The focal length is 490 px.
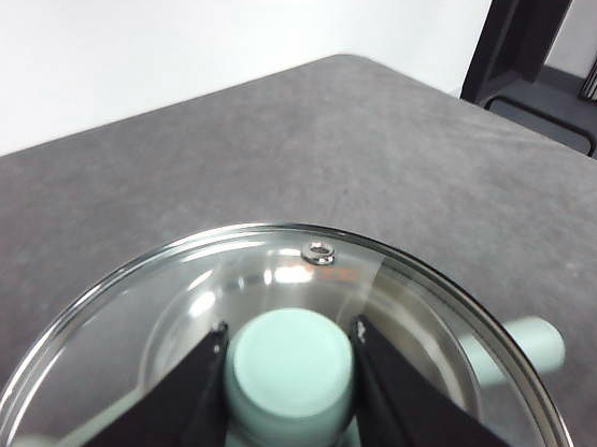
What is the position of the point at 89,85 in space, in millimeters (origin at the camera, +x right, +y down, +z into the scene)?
(-251, -166, 585)

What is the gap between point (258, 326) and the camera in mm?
109

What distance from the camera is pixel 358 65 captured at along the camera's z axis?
89.6cm

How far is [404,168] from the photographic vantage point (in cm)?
64.9

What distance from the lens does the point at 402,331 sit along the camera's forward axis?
17.8 cm

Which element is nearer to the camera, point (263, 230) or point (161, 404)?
point (161, 404)

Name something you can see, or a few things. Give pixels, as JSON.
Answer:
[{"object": "glass lid", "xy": [294, 271]}]

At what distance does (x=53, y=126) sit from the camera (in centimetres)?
57.9

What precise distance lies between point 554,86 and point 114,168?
3362 mm

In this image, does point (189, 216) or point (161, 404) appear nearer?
point (161, 404)

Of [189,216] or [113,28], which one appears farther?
[113,28]

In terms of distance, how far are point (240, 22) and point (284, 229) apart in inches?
23.46

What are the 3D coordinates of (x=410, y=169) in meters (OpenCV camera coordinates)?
(0.148, -0.072, 0.649)

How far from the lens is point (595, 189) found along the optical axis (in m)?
0.673

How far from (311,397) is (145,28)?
605 mm

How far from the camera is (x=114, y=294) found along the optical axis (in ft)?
0.546

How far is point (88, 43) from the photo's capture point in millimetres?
556

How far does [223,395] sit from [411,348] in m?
0.088
